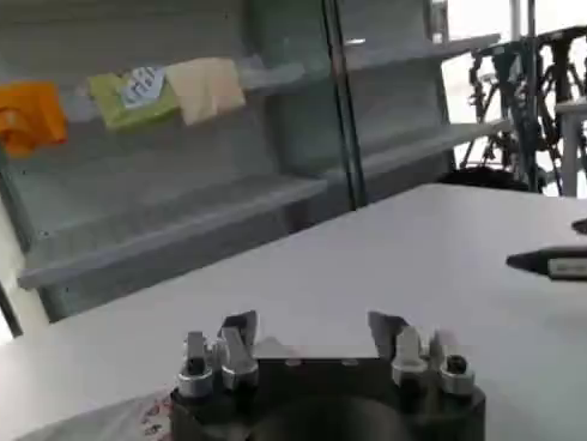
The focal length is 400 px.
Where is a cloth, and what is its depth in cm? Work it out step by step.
Position in the image: (16, 116)
Opposite edges: (6, 86), (26, 155)
Apparent span = √((26 − 6)² + (155 − 86)²) = 72 px
Physical span ≈ 15.3 cm
Depth = focal length × physical span ÷ apparent span = 400 × 15.3 ÷ 72 = 85.0 cm
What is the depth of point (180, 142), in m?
1.422
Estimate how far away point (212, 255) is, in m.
1.518
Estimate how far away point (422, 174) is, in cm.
197.1
